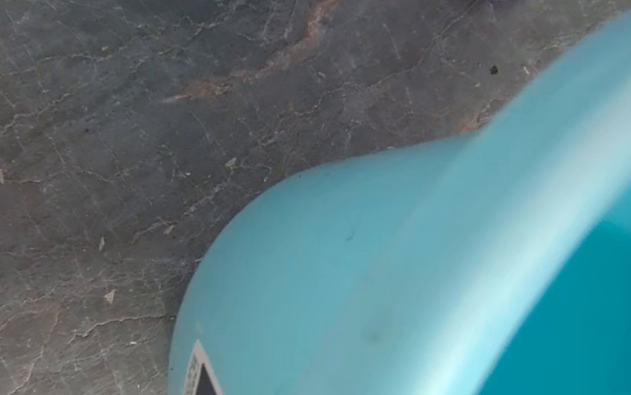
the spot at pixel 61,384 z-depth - 21.1 centimeters
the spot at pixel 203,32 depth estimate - 27.2 centimeters
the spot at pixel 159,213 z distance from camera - 24.5 centimeters
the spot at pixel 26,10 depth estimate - 23.8 centimeters
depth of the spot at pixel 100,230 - 23.2 centimeters
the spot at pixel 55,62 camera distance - 23.8 centimeters
